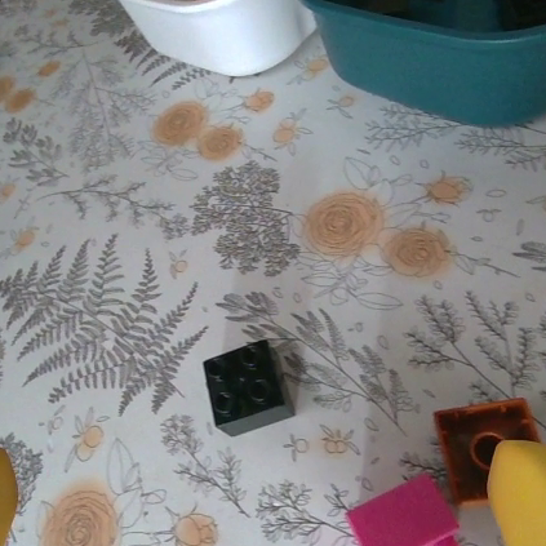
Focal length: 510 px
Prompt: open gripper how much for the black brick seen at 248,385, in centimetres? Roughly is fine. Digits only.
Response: 3

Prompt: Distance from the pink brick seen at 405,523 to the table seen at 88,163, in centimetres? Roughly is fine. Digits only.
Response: 30

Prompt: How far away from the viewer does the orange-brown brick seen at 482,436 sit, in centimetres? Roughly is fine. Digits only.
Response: 18

